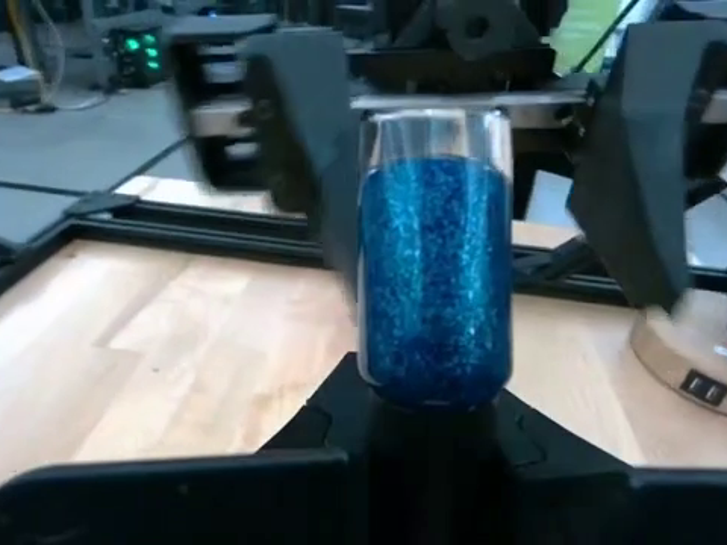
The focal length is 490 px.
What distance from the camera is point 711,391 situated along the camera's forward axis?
1.238 ft

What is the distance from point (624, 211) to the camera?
0.117 m

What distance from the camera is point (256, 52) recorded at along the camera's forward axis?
5.09 inches

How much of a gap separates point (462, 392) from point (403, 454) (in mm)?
11

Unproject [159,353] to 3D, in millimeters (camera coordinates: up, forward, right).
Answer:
(-64, 386, -162)

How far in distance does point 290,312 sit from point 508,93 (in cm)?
32.4

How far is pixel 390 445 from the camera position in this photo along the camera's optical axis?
0.210 feet

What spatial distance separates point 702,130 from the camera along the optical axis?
0.163 m

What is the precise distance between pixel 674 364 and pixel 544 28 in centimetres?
34.1

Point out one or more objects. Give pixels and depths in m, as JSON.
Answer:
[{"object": "small nail polish bottle", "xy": [435, 273], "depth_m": 0.059}]

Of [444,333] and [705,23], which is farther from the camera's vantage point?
[705,23]

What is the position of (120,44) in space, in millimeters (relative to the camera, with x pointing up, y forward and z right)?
(1912, 4085, -2040)

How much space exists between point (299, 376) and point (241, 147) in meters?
0.239

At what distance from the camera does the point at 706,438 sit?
35.6 centimetres

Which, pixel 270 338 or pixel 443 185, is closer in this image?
pixel 443 185

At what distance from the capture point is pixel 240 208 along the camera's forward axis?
1.920ft

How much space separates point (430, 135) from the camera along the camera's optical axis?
0.062m

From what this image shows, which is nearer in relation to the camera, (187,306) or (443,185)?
(443,185)
